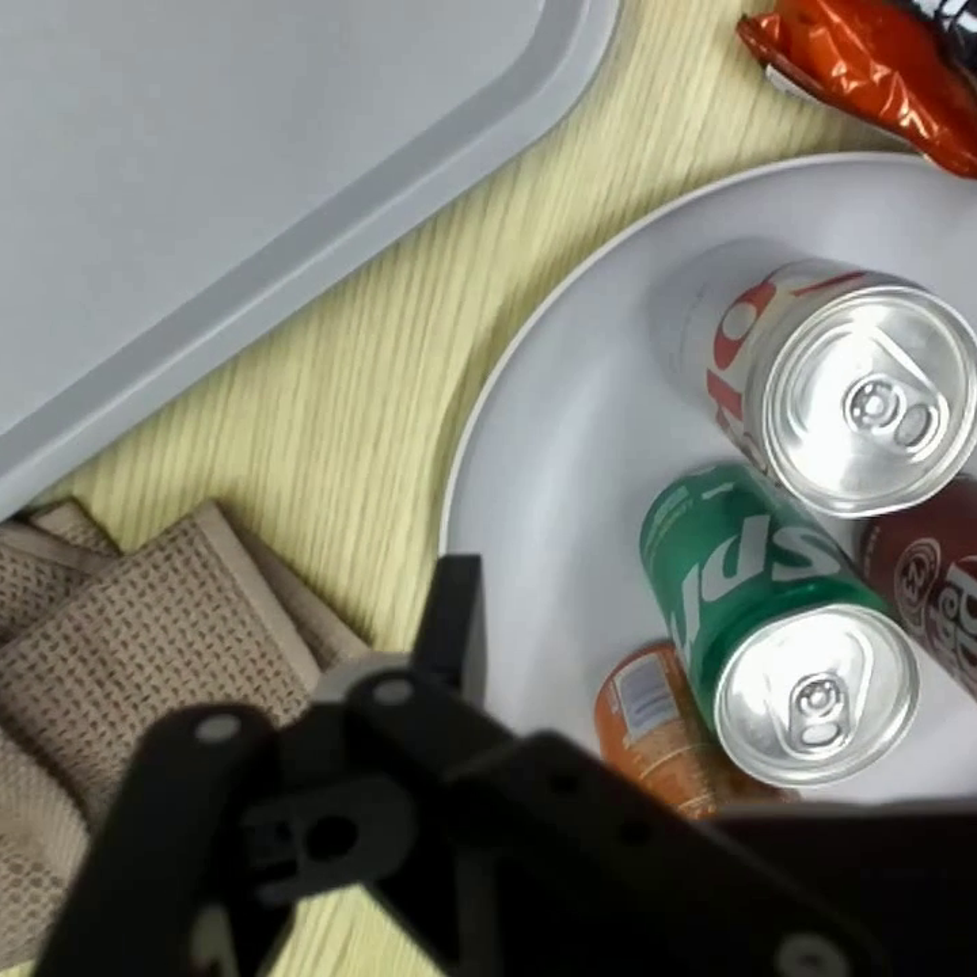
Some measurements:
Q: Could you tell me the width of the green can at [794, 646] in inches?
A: 2.0
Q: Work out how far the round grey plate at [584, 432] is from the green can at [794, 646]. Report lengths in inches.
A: 4.4
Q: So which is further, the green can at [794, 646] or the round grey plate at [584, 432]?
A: round grey plate
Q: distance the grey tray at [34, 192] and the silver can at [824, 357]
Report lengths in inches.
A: 8.9
